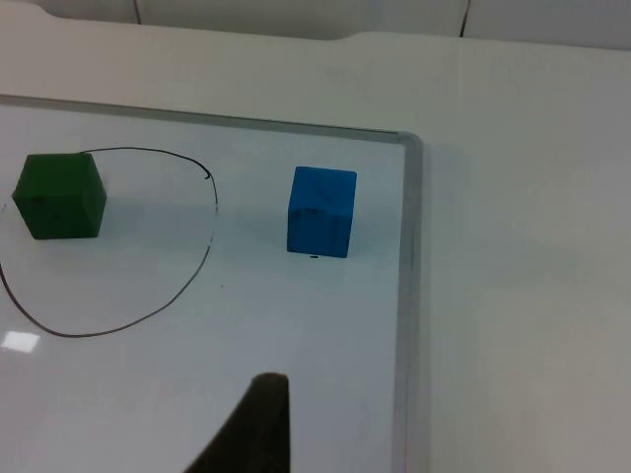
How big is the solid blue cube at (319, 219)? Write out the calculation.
Physical size ≈ 6.9 cm
Opposite edges: (316, 255), (324, 168)
Apparent size = √((324 − 316)² + (255 − 168)²) = 87 px
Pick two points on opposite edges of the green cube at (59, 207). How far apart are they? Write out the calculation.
Physical size ≈ 6.5 cm
Opposite edges: (58, 155), (60, 238)
Apparent size = √((60 − 58)² + (238 − 155)²) = 83 px
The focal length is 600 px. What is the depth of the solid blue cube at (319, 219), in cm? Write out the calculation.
Distance from the camera = focal length × physical size ÷ apparent size = 600 × 6.9 ÷ 87 = 47.6 cm
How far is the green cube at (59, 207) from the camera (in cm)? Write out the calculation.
Distance from the camera = focal length × physical size ÷ apparent size = 600 × 6.5 ÷ 83 = 47.0 cm
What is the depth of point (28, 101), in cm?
60.7
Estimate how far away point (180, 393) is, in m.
0.401
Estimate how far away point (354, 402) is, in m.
0.399
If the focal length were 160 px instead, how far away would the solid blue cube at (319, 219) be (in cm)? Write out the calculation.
Distance from the camera = focal length × physical size ÷ apparent size = 160 × 6.9 ÷ 87 = 12.7 cm
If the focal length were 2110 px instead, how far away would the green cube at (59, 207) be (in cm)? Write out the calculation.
Distance from the camera = focal length × physical size ÷ apparent size = 2110 × 6.5 ÷ 83 = 165.2 cm
